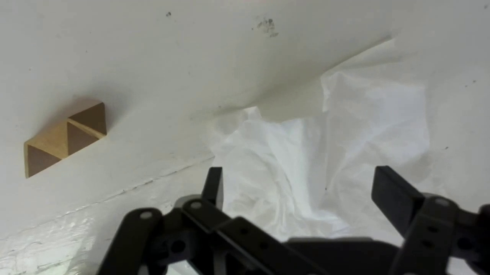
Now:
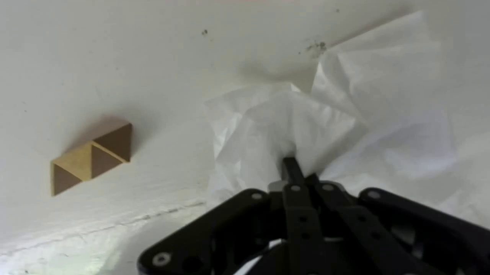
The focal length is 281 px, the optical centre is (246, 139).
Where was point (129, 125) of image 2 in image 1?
[102, 104]
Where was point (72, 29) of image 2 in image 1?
[40, 13]
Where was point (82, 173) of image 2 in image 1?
[58, 151]
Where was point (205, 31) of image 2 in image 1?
[169, 13]
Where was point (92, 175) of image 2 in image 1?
[68, 152]
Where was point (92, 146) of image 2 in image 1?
[68, 124]
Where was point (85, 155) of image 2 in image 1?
[60, 133]
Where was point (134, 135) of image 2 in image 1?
[107, 113]
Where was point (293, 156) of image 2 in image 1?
moved
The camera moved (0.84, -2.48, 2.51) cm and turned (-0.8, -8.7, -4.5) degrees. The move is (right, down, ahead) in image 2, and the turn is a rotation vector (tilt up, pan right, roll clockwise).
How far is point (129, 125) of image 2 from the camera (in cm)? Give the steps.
Match in image 1: (102, 104)
Lens distortion: small
Without the rotation = (102, 104) rotated by (0.8, 8.7, 4.5) degrees = (155, 93)
Shift in y = 93 − 125 = -32 px
Pixels from centre = 93 − 139 = -46 px
Depth = (focal length × move down − pixels from centre × move ahead) / shift = (281 × (-2.48) − (-46) × 2.51) / (-32) = (-696.88 − (-115.46)) / (-32) = -581.42 / (-32) = 18.2 cm
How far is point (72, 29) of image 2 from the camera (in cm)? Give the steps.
Match in image 1: (40, 13)
Lens distortion: small
Without the rotation = (40, 13) rotated by (0.8, 8.7, 4.5) degrees = (108, 7)
Shift in x = 108 − 72 = 36 px
Pixels from centre = 108 − 246 = -138 px
Depth = (focal length × move right − pixels from centre × move ahead) / shift = (281 × 0.84 − (-138) × 2.51) / 36 = (236.04 − (-346.38)) / 36 = 582.42 / 36 = 16.2 cm
